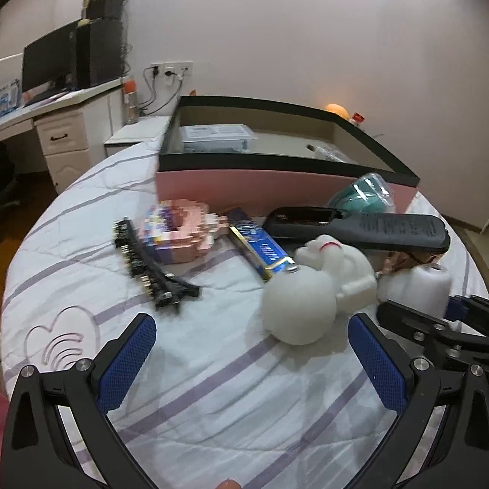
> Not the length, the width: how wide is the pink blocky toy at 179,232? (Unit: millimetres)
64
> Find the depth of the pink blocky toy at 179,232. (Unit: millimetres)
151
